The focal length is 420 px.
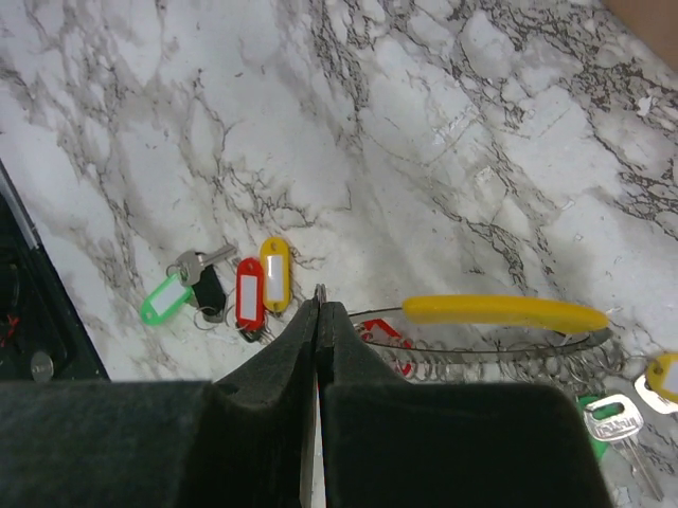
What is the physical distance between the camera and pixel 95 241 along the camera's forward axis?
347 millimetres

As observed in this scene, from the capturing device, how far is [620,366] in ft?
0.668

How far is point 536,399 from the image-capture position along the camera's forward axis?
0.111ft

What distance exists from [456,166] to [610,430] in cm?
15.6

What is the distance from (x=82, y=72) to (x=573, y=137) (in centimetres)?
38.0

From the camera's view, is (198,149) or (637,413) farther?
(198,149)

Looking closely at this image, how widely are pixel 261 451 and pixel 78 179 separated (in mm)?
384

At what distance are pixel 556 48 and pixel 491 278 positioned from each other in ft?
0.408

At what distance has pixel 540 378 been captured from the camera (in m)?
0.217

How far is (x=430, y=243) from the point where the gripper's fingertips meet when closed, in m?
0.110

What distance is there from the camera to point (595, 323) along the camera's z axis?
0.177 m

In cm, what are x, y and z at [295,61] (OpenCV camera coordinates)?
(-3.0, -12.7, 27.2)

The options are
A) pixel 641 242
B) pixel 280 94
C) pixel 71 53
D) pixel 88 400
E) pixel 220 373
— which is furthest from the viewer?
pixel 71 53

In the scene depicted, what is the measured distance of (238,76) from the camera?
0.950 feet

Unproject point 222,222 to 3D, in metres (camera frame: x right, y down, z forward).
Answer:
(-0.084, -0.024, 0.296)

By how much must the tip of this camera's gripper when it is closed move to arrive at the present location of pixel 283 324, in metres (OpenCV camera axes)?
(-0.031, 0.027, 0.128)

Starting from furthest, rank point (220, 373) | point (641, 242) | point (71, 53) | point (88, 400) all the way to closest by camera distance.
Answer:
point (71, 53) > point (220, 373) > point (641, 242) > point (88, 400)

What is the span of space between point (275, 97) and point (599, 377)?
25.0 cm

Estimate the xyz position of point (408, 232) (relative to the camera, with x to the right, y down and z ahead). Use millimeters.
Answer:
(39, -14, 244)

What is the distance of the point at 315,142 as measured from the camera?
10.51 inches

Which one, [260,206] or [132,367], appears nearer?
[260,206]

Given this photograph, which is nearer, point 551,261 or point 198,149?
point 551,261

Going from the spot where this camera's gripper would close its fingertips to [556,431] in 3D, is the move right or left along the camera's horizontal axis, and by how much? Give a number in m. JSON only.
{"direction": "right", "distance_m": 0.024}

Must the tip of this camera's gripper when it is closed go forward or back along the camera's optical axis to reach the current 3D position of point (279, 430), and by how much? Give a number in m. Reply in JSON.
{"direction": "back", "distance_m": 0.102}

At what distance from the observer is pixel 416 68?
0.792 ft

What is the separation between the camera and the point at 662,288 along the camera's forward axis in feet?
0.646

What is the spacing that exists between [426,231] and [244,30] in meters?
0.190
